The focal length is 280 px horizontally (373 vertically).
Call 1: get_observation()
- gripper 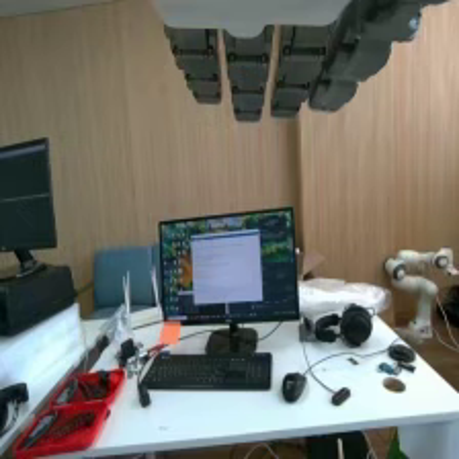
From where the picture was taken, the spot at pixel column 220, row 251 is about 1.10m away.
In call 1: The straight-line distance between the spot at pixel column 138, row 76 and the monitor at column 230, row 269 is 2.18m.
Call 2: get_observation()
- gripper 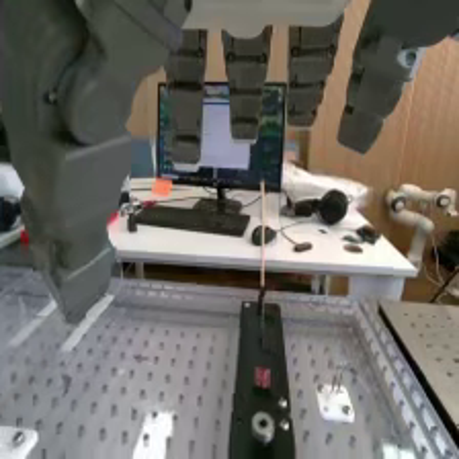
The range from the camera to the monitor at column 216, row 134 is 1.16m.
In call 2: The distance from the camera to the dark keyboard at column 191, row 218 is 1.08m.
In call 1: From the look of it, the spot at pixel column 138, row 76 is 2.67m from the camera.
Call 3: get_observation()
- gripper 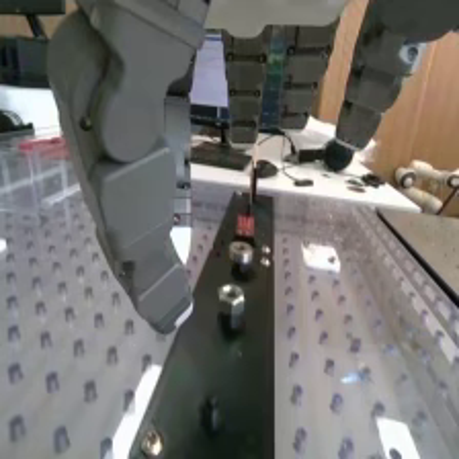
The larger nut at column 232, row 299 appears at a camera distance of 0.20m.
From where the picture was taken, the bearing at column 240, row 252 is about 0.27m away.
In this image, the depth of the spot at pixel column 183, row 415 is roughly 0.15m.
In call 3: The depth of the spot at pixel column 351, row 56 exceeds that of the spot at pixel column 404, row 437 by 2.23m.
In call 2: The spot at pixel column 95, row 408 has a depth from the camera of 0.33m.
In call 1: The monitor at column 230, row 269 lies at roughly 1.09m from the camera.
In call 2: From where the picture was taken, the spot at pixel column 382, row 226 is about 2.69m away.
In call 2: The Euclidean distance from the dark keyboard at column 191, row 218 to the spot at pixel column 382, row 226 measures 2.27m.
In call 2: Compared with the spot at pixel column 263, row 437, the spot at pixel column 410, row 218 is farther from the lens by 2.19m.
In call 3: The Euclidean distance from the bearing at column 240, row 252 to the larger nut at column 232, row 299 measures 0.07m.
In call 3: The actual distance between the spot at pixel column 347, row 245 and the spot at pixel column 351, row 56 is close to 2.48m.
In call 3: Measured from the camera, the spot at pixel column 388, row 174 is 2.57m away.
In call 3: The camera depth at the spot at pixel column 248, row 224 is 0.33m.
